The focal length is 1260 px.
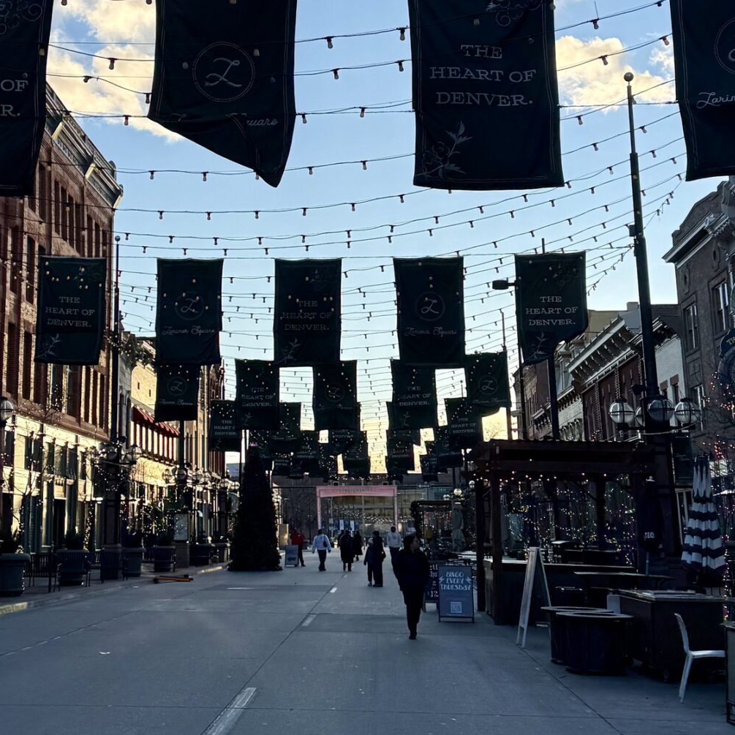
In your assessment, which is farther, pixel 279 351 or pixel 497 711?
pixel 279 351

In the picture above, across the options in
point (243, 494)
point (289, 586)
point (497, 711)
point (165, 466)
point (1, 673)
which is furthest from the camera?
point (165, 466)

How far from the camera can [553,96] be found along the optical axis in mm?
13533

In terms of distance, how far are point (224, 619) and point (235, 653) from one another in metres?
6.13

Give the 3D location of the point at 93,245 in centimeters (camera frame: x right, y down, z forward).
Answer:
(-1208, -538, 5461)

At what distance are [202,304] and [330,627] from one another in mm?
11608

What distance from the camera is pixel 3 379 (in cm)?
4390

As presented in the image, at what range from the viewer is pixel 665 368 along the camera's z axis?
1959 inches

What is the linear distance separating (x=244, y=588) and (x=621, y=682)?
68.0ft

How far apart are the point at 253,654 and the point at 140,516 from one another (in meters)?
40.9

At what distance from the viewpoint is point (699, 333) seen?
4390 centimetres

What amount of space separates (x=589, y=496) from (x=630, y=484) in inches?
244

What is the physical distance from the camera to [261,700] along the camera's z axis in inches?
508

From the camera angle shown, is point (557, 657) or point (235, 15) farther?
point (557, 657)

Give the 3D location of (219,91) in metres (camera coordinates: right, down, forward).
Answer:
(-1.59, -2.95, 13.22)

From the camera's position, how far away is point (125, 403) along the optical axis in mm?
61086

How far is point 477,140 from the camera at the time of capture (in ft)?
43.8

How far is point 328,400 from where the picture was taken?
43297 millimetres

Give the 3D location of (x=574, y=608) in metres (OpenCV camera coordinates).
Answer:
(2.84, 3.31, 18.01)

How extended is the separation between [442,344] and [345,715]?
56.0 feet

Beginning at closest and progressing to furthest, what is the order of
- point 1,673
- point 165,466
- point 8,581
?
point 1,673 → point 8,581 → point 165,466

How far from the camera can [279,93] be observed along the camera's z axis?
13281 mm
